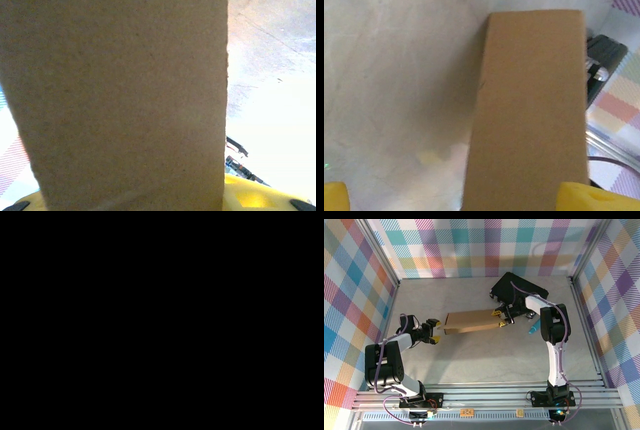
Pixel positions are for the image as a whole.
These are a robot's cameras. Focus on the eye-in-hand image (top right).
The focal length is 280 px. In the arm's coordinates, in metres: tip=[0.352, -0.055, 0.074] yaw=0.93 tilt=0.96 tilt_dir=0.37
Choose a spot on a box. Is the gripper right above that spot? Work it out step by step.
Box: pixel (531, 133)
Going straight down, the gripper lands at: (347, 109)
Error right in the image ≈ 0.051 m
Error up in the image ≈ -0.022 m
Image right, in the arm's axes = (cos(yaw), sin(yaw)) = (cos(0.93), sin(0.93)) = (0.598, 0.802)
Image up, in the arm's axes = (-sin(yaw), cos(yaw)) = (-0.802, 0.598)
Move = error right × image right + error up × image up = 0.051 × (0.598, 0.802) + (-0.022) × (-0.802, 0.598) = (0.048, 0.028) m
Target = tip + move = (0.352, -0.055) + (0.048, 0.028) = (0.400, -0.027) m
Distance to move = √(0.048² + 0.028²) = 0.056 m
Lined up (within 0.02 m)? 0.056 ≥ 0.02, so no
